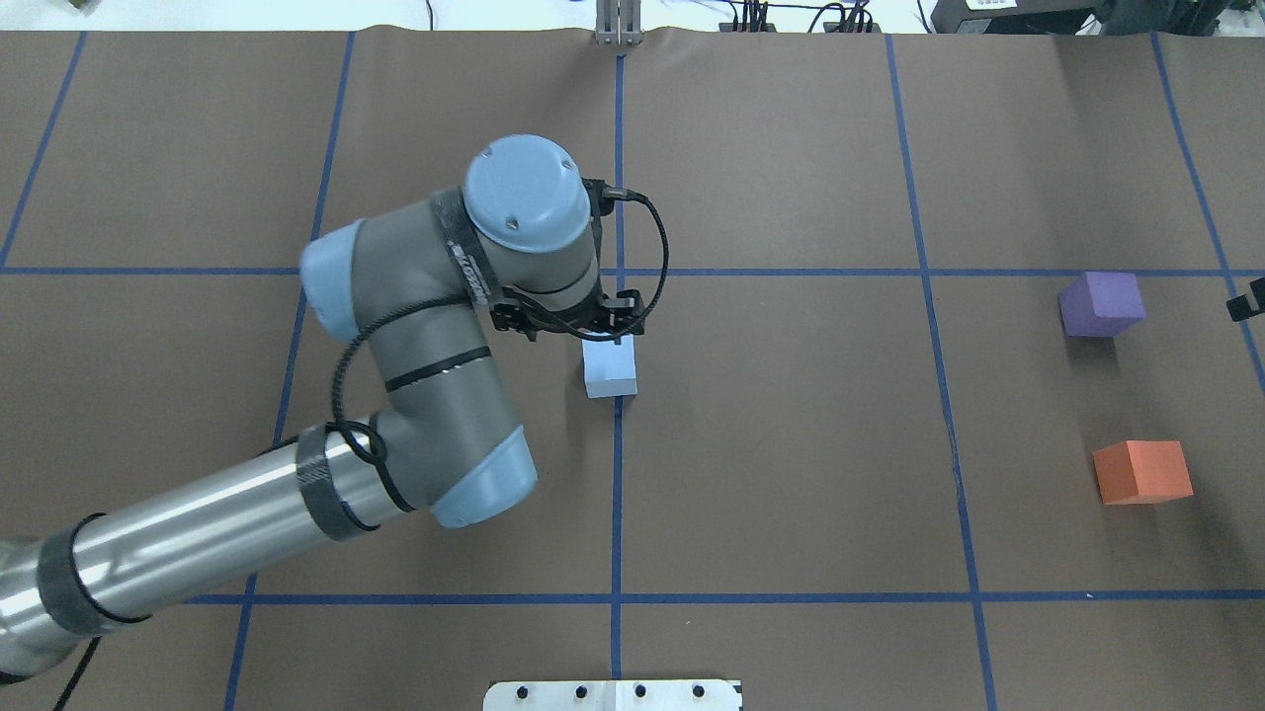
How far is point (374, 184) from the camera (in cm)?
93.9
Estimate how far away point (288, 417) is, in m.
0.824
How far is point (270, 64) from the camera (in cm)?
101.4
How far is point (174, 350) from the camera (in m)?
0.853
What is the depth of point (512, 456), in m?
0.467
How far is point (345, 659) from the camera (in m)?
0.732
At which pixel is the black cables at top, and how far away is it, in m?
(747, 17), 1.140 m
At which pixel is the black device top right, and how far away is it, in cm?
(950, 17), 115.4 cm
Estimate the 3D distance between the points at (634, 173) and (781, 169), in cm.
20.4
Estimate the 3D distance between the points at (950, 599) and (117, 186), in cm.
117.2
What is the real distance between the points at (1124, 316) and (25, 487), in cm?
129.7
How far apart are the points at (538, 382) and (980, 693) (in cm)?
59.4
